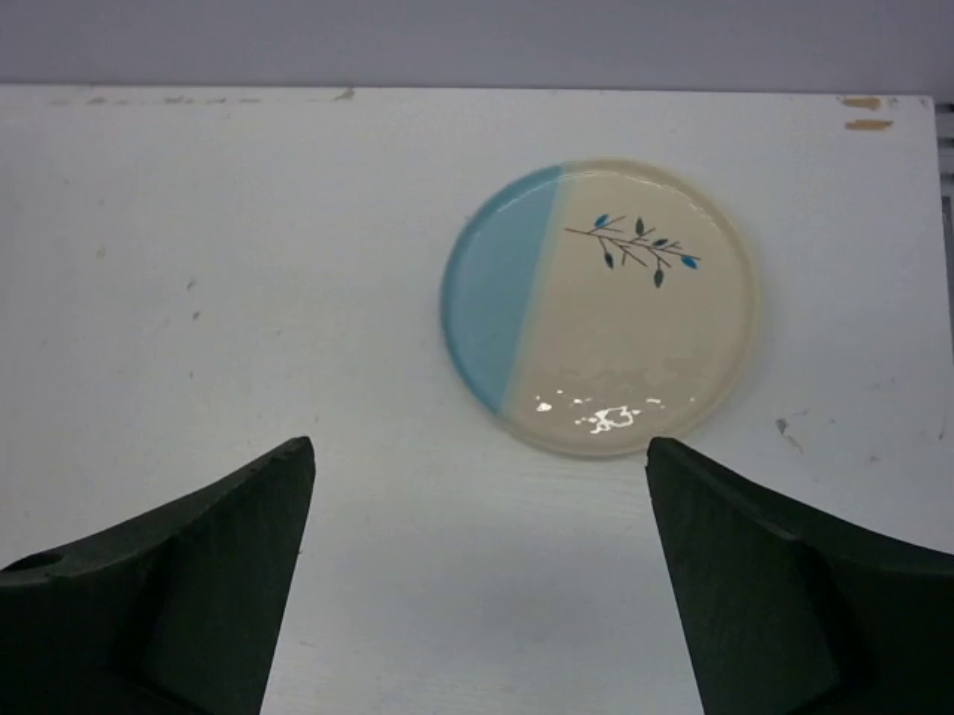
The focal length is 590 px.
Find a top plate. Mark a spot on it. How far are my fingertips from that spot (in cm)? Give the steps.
Where the fingertips would meet: pixel (476, 453), depth ≈ 14.9 cm
Top plate: pixel (601, 289), depth ≈ 40.7 cm
Ahead = object depth − fingertip depth = 40.7 − 14.9 = 25.8 cm
Right of the fingertips ≈ 8.3 cm
Down from the fingertips ≈ -7.3 cm
Total distance = √(ahead² + right² + down²) = √(25.8² + 8.3² + (-7.3)²) = 28.1 cm
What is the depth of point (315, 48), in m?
0.448
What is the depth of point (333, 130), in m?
0.475
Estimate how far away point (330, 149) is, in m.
0.470
